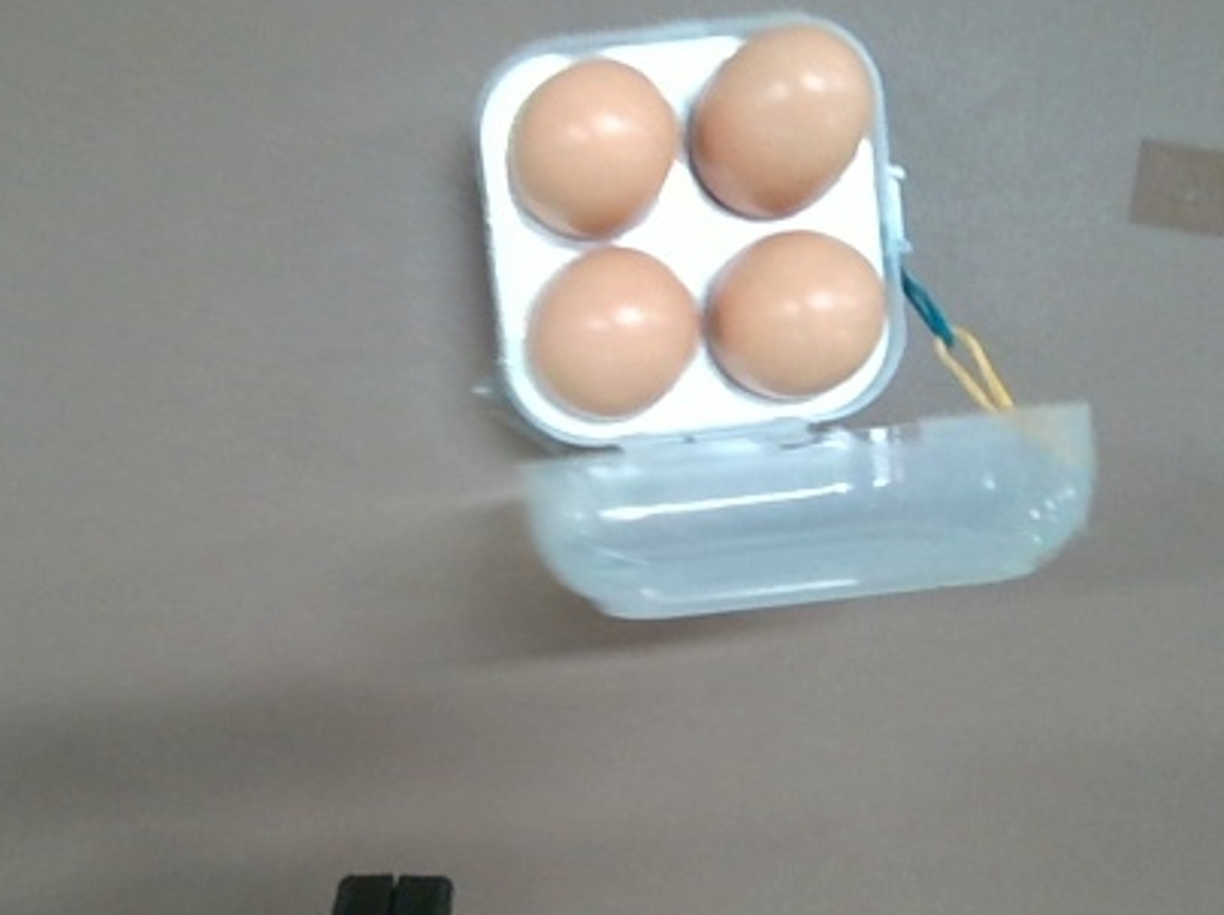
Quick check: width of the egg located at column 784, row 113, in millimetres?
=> 45 mm
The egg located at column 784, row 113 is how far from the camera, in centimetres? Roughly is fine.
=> 27 cm
